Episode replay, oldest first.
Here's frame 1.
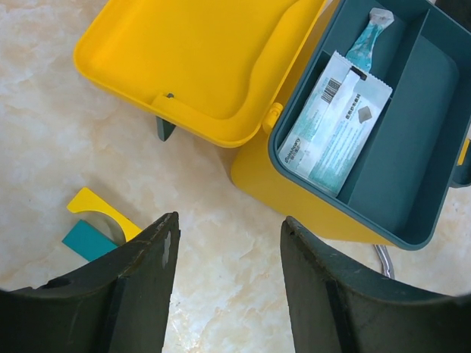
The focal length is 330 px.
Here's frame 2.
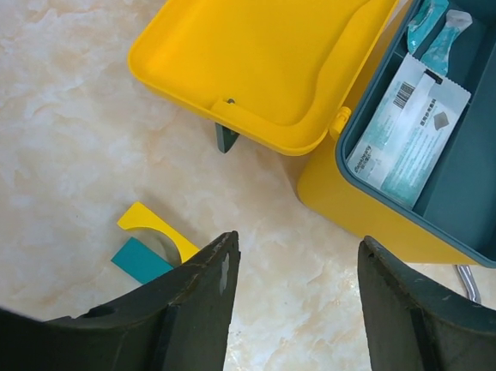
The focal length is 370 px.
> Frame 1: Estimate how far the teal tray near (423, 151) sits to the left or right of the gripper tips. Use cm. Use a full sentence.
To line the gripper up with the teal tray near (423, 151), it needs to move 18 cm right.
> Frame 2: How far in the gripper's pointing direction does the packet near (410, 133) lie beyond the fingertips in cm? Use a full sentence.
In the gripper's forward direction, the gap from the tips to the packet near (410, 133) measures 13 cm.
